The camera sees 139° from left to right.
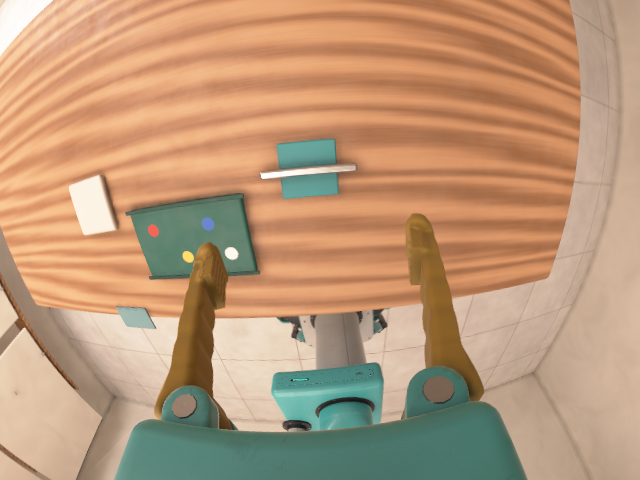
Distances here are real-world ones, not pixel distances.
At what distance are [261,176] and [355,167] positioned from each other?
0.142 m

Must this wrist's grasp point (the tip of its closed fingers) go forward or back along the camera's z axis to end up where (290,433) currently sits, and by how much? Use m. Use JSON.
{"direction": "back", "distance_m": 0.127}

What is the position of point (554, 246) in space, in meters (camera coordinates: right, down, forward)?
(0.585, 0.016, 0.477)

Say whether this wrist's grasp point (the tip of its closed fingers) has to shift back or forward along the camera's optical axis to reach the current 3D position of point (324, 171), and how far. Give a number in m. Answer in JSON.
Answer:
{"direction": "forward", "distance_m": 0.208}

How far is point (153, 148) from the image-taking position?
1.226 ft

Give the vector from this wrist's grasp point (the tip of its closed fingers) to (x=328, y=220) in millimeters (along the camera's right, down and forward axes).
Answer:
(19, -38, 265)

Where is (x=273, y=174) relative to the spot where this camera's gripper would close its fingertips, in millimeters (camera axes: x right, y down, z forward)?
(-65, -104, 208)

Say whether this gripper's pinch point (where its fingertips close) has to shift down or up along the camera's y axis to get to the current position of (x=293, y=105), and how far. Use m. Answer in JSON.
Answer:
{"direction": "up", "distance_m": 0.206}

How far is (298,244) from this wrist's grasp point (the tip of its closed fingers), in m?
0.285

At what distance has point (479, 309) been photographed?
5.215 feet

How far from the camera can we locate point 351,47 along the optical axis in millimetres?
318

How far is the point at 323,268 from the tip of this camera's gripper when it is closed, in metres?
0.310

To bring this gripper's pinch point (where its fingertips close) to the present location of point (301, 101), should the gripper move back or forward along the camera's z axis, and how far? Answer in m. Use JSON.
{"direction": "forward", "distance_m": 0.179}

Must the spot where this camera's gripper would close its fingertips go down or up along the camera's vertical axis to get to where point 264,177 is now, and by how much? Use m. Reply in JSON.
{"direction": "up", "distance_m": 0.100}

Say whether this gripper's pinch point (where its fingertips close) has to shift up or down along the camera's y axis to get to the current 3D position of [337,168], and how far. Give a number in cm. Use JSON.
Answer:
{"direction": "up", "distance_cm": 11.2}

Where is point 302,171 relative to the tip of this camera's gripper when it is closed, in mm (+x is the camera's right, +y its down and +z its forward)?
(-21, -108, 207)

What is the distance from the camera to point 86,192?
38.3 centimetres

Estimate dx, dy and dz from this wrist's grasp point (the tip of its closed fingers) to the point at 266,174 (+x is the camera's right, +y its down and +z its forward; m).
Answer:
(-0.075, -0.104, 0.208)
